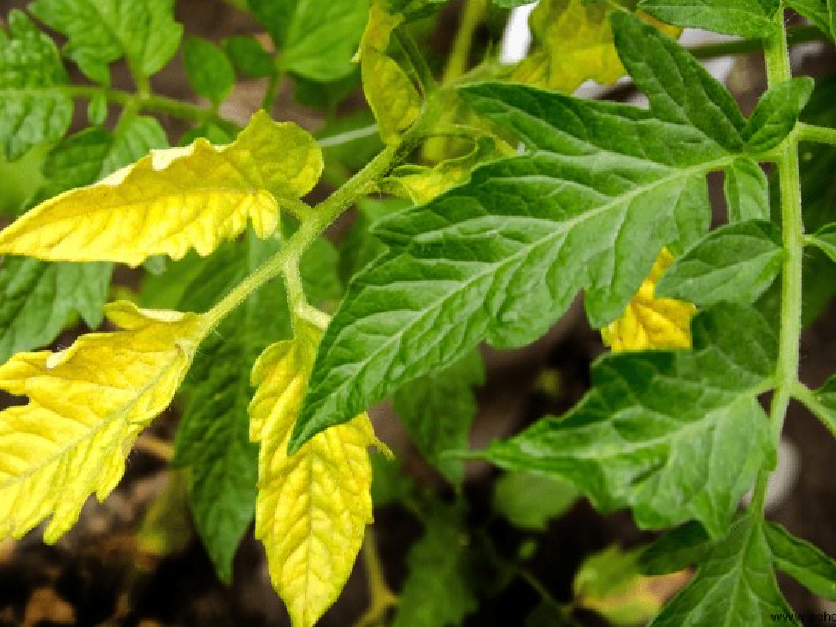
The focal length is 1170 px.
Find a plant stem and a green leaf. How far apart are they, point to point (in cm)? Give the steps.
Plant stem: at (306, 233), depth ≈ 19.7 cm
Green leaf: at (532, 230), depth ≈ 17.3 cm
Offset in the image plane ≈ 3.4 cm
Depth offset = 19.7 − 17.3 = 2.4 cm
Straight-line distance = √(offset in the image plane² + depth offset²) = √(3.4² + 2.4²) = 4.2 cm
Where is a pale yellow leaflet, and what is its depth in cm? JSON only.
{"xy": [172, 200], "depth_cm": 18.8}
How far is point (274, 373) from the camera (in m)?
0.194
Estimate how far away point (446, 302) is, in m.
0.172
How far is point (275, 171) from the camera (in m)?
0.198
